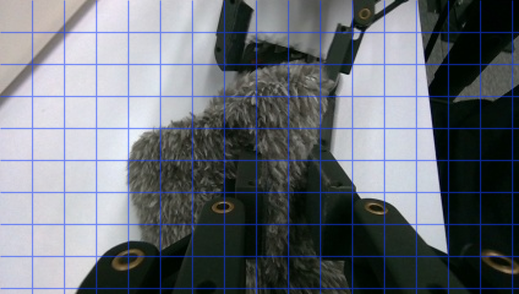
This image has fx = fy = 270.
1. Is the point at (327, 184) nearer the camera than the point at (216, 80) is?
Yes.
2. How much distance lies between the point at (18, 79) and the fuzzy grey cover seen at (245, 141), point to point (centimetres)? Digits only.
21
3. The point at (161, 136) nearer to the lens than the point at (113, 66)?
Yes.
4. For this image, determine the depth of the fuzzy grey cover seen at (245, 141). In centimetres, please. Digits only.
10
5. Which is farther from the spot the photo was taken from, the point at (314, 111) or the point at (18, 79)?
point at (18, 79)
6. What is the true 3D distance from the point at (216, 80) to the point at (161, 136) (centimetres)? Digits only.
11
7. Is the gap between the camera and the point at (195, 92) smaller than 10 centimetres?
No.
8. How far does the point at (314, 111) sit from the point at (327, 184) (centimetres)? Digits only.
3
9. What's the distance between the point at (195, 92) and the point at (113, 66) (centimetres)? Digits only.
7
